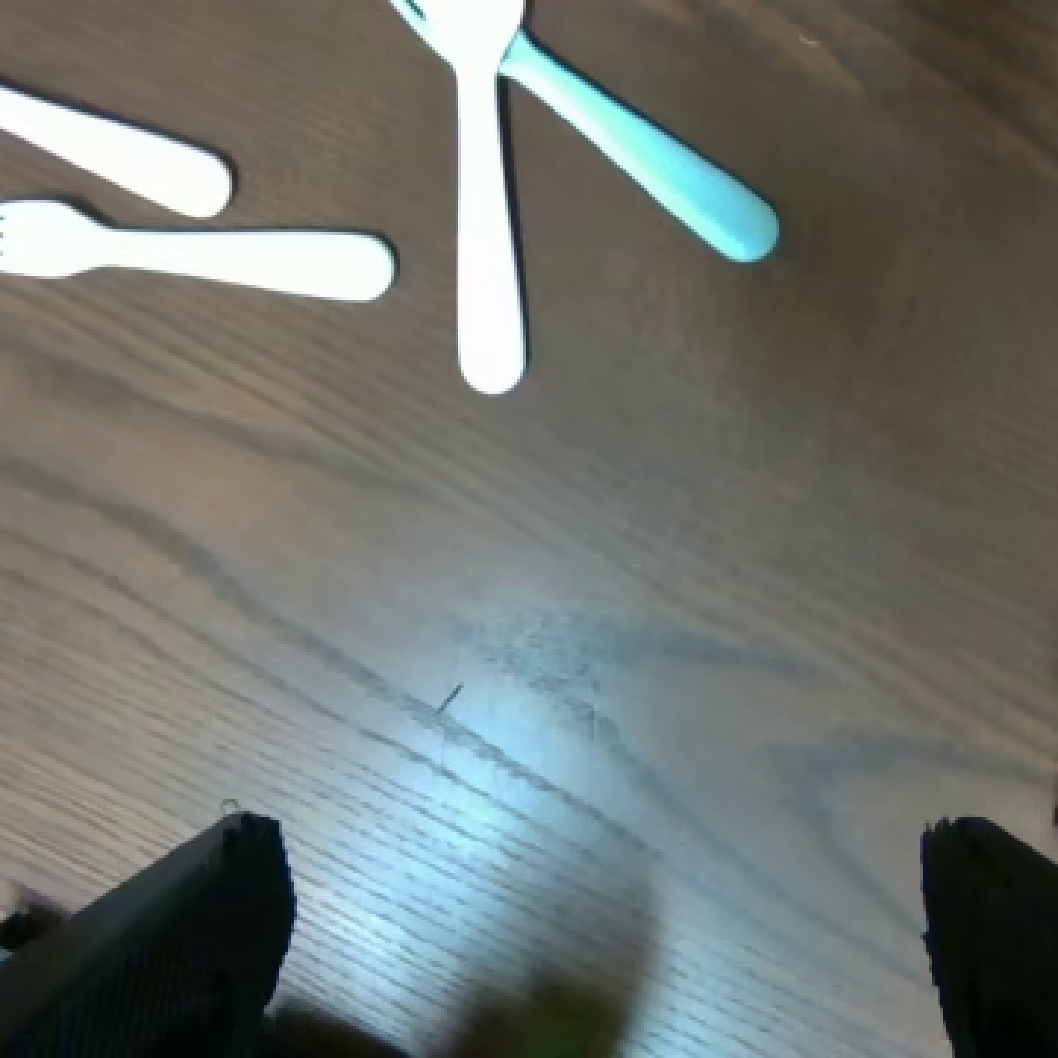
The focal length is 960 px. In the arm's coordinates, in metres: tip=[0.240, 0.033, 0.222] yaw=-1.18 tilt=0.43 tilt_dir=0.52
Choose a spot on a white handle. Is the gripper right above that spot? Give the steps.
White handle: at (166, 171)
Where the gripper would land: (633, 609)
Error right in the image ≈ -0.166 m
Error up in the image ≈ 0.152 m
Image right, in the arm's axes = (cos(yaw), sin(yaw)) = (cos(-1.18), sin(-1.18)) = (0.381, -0.925)
Image up, in the arm's axes = (-sin(yaw), cos(yaw)) = (0.925, 0.381)
Move = error right · image right + error up · image up = -0.166 · (0.381, -0.925) + 0.152 · (0.925, 0.381) = (0.077, 0.211) m
Goal = tip + move = (0.240, 0.033) + (0.077, 0.211) = (0.317, 0.244) m
Length of the move = √(0.077² + 0.211²) = 0.225 m
Lined up (within 0.02 m)? 0.225 ≥ 0.02, so no
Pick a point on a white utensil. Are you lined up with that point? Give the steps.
White utensil: at (30, 236)
Where the gripper would land: (633, 609)
Error right in the image ≈ -0.217 m
Error up in the image ≈ 0.130 m
Image right, in the arm's axes = (cos(yaw), sin(yaw)) = (cos(-1.18), sin(-1.18)) = (0.381, -0.925)
Image up, in the arm's axes = (-sin(yaw), cos(yaw)) = (0.925, 0.381)
Move = error right · image right + error up · image up = -0.217 · (0.381, -0.925) + 0.130 · (0.925, 0.381) = (0.038, 0.250) m
Goal = tip + move = (0.240, 0.033) + (0.038, 0.250) = (0.278, 0.283) m
Length of the move = √(0.038² + 0.250²) = 0.253 m
Lined up (within 0.02 m)? 0.253 ≥ 0.02, so no
